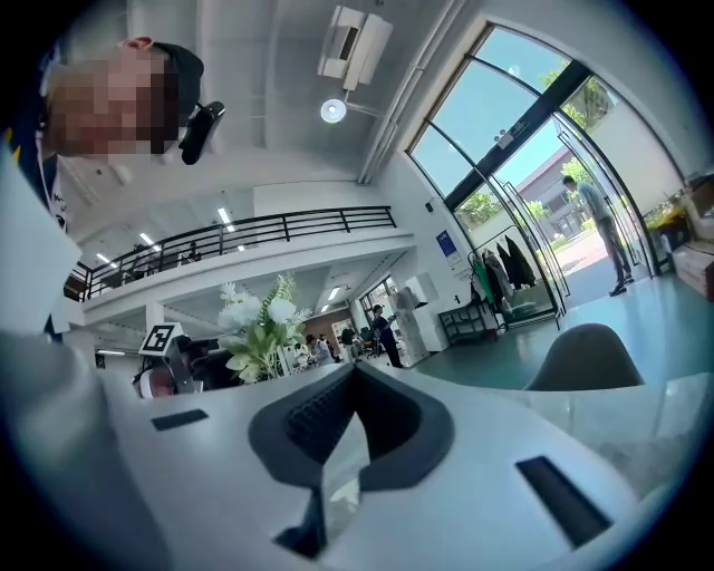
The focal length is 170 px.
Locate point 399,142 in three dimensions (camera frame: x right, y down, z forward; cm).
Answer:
(103.2, -335.8, 327.5)

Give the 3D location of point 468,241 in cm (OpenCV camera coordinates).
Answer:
(215.5, -79.1, 286.8)

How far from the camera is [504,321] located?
8.251 ft

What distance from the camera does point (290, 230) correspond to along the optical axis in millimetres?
3256

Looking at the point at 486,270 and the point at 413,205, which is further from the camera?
the point at 413,205

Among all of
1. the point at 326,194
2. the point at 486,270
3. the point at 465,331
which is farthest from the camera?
the point at 326,194

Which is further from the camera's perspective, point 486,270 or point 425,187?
point 425,187

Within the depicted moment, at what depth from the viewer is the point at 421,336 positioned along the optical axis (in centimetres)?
376.9

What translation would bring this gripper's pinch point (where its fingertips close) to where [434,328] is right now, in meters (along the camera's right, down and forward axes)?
(1.616, 0.907, 3.129)

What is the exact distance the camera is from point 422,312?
3.501 metres

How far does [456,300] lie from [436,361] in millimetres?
1300

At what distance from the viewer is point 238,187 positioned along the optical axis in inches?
134.31

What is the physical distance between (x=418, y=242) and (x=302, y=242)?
2.575 meters

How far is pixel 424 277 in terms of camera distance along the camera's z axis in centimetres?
376.3

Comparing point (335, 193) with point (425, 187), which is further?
point (335, 193)

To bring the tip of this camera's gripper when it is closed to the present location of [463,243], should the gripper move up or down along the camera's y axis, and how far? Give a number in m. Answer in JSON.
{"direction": "up", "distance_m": 0.776}

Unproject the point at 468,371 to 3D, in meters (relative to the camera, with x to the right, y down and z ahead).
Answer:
(1.501, 1.214, 1.869)

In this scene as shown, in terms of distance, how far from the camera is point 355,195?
4.292m

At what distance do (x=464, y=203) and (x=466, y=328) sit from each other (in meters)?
2.479

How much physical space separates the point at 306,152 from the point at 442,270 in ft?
15.931

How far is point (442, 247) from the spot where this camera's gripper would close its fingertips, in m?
3.644

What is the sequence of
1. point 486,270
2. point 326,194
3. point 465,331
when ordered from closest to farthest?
point 486,270
point 465,331
point 326,194

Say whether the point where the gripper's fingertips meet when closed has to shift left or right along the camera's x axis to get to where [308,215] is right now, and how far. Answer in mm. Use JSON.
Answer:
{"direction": "left", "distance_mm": 1079}

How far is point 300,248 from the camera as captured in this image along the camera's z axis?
9.493 ft

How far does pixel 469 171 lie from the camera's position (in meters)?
2.468

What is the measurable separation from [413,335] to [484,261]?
246.8cm

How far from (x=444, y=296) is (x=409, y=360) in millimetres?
2088
